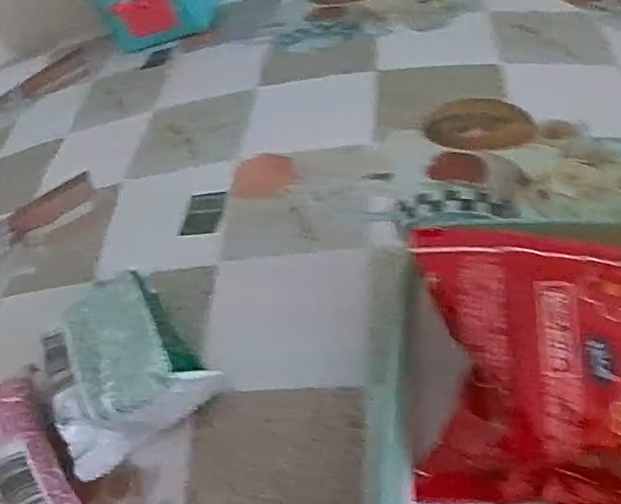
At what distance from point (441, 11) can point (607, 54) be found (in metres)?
0.105

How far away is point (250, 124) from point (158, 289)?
4.19 inches

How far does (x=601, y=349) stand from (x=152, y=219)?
0.217 m

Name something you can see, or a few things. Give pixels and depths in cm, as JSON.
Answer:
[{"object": "green packet", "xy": [121, 353], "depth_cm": 21.2}, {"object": "green-rimmed white tray", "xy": [385, 497], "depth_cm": 15.2}]

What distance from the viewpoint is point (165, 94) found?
0.359 meters

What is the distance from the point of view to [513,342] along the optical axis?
0.158 metres

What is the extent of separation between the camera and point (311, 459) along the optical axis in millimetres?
196

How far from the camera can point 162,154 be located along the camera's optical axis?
0.320 meters

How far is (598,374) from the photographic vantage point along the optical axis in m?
0.146

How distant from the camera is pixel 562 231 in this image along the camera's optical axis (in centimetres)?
19.2

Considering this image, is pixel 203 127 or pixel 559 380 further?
pixel 203 127

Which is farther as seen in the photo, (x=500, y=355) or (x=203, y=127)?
(x=203, y=127)

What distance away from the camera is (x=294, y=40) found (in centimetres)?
35.9

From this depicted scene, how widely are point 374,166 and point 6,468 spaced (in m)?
0.201

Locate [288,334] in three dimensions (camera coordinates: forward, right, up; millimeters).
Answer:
(229, -9, -32)

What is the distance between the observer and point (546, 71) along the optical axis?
292 millimetres

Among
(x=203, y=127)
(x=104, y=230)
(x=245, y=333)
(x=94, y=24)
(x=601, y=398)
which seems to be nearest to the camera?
(x=601, y=398)

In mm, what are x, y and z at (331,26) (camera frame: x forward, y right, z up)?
(361, 10, 147)
